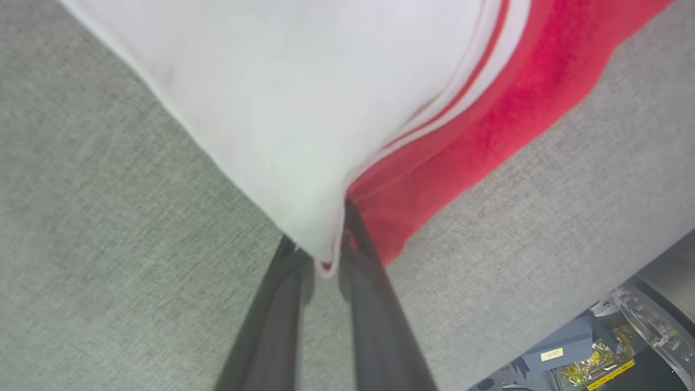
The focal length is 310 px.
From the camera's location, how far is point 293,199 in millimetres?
102

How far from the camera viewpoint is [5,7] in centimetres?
7.9

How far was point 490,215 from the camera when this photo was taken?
0.393 ft

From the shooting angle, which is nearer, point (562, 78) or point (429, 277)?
point (562, 78)

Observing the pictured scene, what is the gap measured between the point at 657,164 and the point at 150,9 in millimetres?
184

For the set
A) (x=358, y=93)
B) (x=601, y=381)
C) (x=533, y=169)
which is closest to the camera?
(x=358, y=93)

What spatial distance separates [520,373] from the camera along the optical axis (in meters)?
0.490

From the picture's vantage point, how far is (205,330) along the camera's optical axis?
12.6cm

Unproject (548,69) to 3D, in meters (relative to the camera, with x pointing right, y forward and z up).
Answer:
(0.062, 0.095, 0.039)

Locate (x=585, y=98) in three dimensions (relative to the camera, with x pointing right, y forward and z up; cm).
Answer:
(8.0, 10.2, 3.3)

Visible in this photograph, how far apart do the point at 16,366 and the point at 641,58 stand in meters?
0.278

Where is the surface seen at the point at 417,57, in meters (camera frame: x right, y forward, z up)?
(0.020, 0.086, 0.039)

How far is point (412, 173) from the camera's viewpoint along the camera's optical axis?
0.107 m

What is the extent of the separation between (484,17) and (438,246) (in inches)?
3.14

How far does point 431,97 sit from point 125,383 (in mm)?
176

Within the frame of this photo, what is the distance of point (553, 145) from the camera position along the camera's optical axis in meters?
0.109

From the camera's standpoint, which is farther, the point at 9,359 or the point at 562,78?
the point at 9,359

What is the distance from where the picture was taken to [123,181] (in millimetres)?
99

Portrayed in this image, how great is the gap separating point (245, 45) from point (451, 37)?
0.187 feet

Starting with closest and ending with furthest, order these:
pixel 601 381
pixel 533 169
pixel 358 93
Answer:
1. pixel 358 93
2. pixel 533 169
3. pixel 601 381

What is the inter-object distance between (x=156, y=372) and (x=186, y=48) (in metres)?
0.136

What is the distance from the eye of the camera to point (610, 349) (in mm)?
501
